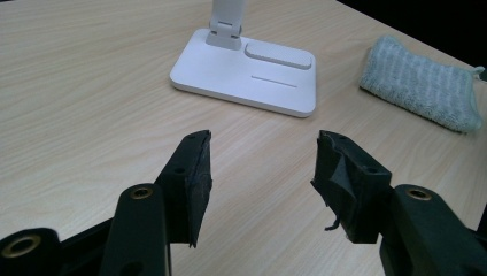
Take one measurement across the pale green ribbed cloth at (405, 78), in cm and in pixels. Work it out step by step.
Physical size ≈ 15.3 cm
Endpoints: (365, 65), (474, 101)
Size in the image = √((474 − 365)² + (101 − 65)²) = 115 px
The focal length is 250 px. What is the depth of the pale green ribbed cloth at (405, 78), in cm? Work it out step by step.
Distance = focal length × physical size / size in the image = 250 × 15.3 / 115 = 33.3 cm
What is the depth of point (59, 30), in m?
0.33
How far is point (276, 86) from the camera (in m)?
0.29
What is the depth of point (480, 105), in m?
0.36
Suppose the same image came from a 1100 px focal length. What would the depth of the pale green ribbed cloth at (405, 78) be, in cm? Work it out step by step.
Distance = focal length × physical size / size in the image = 1100 × 15.3 / 115 = 146.3 cm
